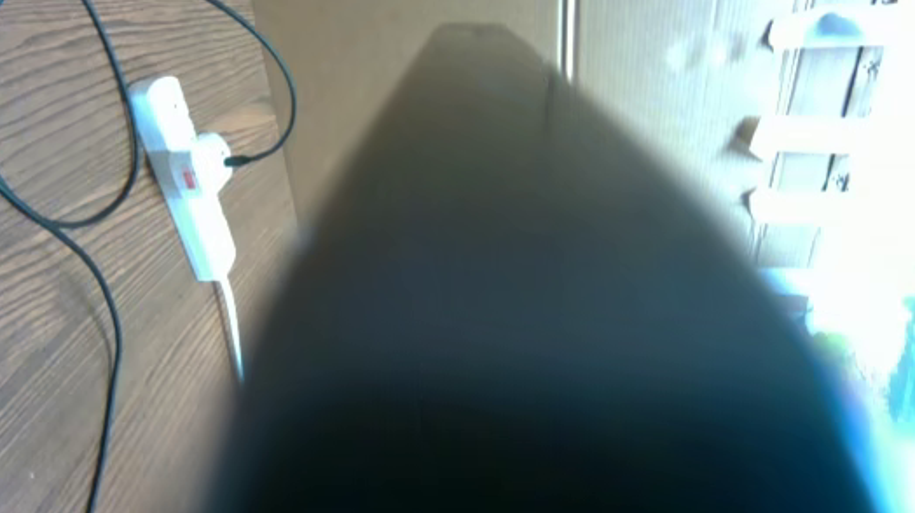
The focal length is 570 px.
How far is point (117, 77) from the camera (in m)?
0.484
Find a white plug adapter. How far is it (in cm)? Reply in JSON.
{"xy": [187, 156], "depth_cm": 51.3}
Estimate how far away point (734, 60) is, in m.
0.784
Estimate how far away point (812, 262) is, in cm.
92.1
